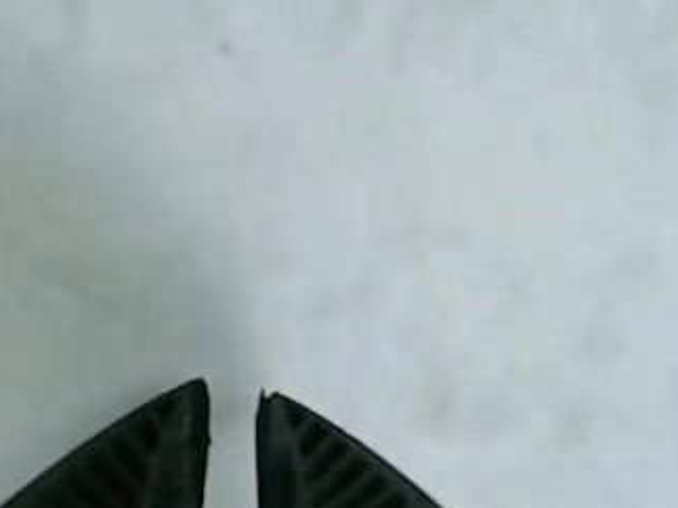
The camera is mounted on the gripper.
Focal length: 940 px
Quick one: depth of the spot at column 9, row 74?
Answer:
12.6 cm.
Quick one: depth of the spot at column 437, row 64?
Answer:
13.5 cm.
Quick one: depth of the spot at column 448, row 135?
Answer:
13.8 cm.
